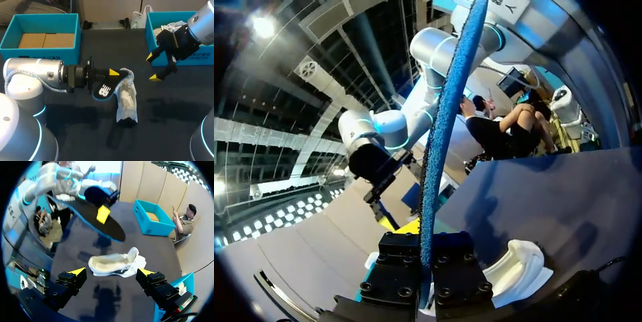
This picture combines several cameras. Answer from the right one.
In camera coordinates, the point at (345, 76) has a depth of 361.6 cm.
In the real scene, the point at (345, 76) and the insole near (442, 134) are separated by 547.3 cm, point to point.
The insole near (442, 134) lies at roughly 5.2 cm from the camera.
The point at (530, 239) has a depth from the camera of 23.3 cm.
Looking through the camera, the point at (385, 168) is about 26.2 cm away.
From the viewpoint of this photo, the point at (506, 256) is 18.2 cm away.
